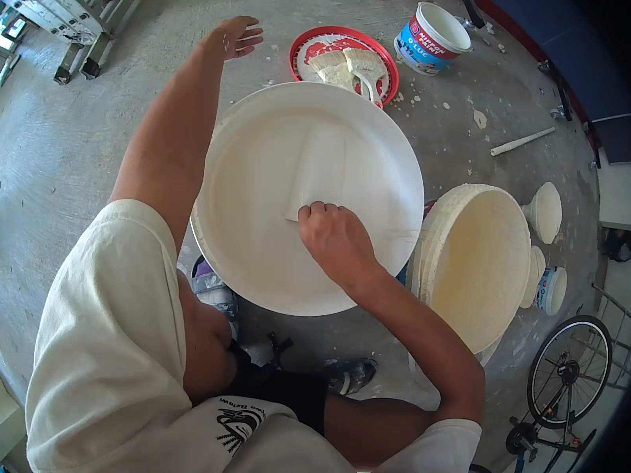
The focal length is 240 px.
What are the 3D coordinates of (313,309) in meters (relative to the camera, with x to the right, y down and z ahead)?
(-0.002, 0.090, 0.290)

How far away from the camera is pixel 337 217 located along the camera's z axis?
27.4cm

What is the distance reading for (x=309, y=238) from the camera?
0.27 meters

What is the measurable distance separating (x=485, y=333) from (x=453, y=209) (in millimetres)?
302

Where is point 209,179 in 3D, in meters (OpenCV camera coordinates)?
(-0.146, -0.081, 0.309)

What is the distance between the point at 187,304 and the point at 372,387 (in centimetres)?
70.7

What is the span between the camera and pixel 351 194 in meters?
0.38

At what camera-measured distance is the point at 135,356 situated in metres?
0.09

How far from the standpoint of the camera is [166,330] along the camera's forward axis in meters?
0.12

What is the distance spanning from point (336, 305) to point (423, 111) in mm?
625

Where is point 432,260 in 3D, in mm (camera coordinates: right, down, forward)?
(162, 32, 306)

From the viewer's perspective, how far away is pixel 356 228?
0.28m

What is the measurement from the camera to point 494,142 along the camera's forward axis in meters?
0.67

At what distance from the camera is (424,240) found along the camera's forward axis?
330mm

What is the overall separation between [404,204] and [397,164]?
0.192 feet

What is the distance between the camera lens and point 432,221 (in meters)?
0.33
